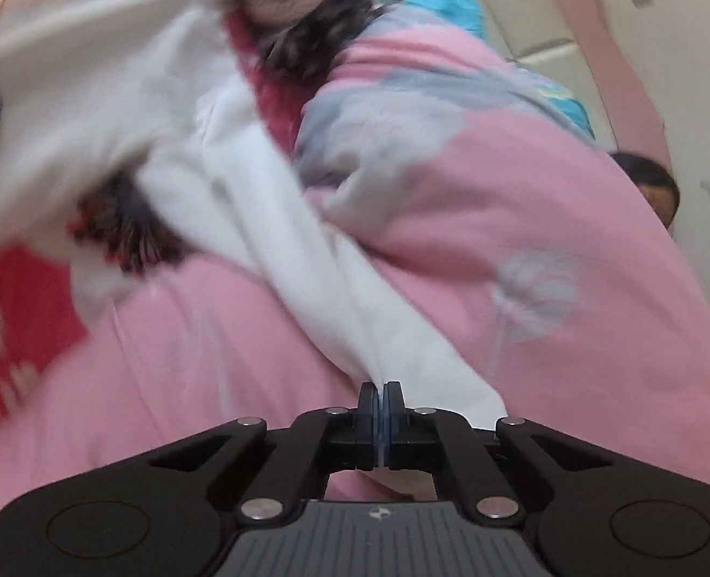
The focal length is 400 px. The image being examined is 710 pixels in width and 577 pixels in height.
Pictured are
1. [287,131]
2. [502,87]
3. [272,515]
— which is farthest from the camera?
[287,131]

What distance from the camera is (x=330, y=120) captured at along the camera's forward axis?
0.318 meters

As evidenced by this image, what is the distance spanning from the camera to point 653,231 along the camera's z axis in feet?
0.578

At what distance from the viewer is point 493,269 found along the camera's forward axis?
197 mm

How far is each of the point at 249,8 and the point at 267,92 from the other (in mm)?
125

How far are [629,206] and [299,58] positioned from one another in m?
0.431

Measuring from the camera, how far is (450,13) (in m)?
0.575

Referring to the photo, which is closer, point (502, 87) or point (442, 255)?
point (442, 255)

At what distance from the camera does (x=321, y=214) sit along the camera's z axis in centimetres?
29.1

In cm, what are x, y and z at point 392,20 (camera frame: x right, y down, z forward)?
(4.3, -35.4, 44.9)

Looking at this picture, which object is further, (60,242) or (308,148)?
(308,148)

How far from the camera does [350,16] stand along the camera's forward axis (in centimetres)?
47.9

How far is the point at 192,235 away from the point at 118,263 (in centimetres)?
6.5

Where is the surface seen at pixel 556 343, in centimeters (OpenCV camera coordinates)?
(9.6, 2.6, 17.5)

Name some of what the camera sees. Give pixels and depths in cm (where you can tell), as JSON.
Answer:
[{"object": "sheet", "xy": [0, 314]}, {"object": "sleeve", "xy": [330, 271]}, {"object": "quilt", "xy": [546, 228], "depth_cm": 18.6}]

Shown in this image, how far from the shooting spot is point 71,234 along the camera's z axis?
237 millimetres

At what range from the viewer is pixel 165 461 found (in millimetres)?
71

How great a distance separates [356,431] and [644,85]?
127.0 cm
